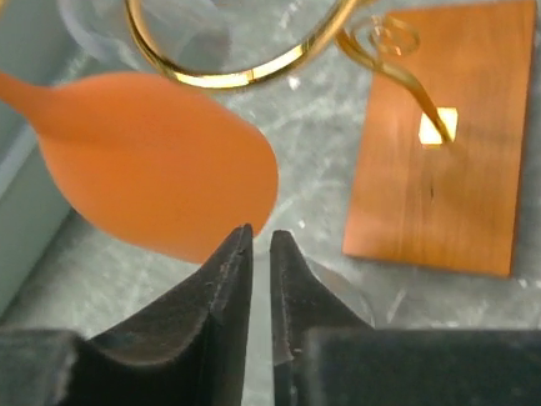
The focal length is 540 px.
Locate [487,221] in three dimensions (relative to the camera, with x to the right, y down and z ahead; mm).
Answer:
(150, 13, 372)

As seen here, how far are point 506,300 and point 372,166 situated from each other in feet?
0.44

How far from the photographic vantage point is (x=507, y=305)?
1.216ft

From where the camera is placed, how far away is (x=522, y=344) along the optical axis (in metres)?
0.03

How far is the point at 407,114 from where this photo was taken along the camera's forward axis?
41.9 cm

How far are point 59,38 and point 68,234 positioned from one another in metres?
0.21

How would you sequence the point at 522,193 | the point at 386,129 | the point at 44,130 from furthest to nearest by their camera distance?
the point at 386,129 → the point at 522,193 → the point at 44,130

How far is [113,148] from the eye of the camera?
19.8 centimetres

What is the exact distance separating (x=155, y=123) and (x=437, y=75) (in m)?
0.28

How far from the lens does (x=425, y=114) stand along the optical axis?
0.40 metres

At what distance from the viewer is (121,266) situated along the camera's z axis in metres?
0.53

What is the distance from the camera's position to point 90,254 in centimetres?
54.9

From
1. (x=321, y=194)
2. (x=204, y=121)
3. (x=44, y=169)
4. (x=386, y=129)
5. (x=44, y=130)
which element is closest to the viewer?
(x=44, y=130)

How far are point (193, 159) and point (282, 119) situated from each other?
0.932 ft

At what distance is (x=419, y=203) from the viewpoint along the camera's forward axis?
396 mm

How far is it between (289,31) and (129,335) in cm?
47.9

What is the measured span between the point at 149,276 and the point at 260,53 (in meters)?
0.24

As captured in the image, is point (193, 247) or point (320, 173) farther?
point (320, 173)

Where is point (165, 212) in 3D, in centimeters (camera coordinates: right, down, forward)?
(-4.2, 0.4, 22.0)

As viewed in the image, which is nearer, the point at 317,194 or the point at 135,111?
the point at 135,111

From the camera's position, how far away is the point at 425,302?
0.40 meters

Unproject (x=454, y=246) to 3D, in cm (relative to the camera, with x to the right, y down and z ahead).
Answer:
(12.8, 3.0, 37.8)

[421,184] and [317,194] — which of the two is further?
[317,194]
